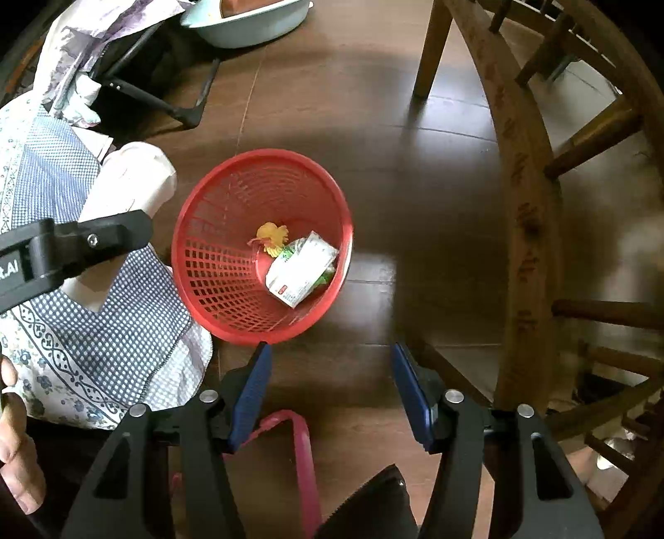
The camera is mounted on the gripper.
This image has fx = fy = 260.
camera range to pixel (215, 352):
17.6 in
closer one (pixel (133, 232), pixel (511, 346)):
pixel (133, 232)
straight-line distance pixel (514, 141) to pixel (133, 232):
9.2 in
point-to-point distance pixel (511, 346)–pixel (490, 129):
19.7 in
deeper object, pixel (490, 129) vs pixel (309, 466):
pixel (490, 129)
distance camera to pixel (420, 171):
16.2 in
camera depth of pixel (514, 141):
4.9 in
